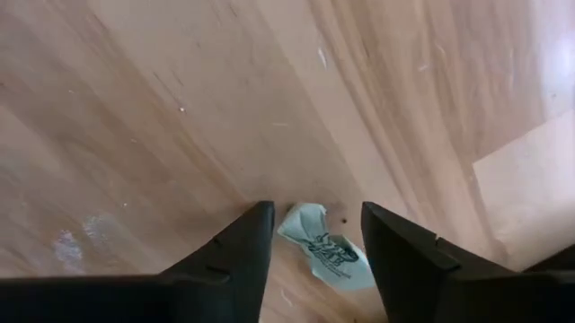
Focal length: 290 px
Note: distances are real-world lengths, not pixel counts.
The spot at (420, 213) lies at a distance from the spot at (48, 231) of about 0.136 metres.
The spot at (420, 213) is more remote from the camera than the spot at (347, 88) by 0.029 metres.
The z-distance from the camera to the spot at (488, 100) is 0.104 metres.
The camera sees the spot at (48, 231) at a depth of 0.094 metres.
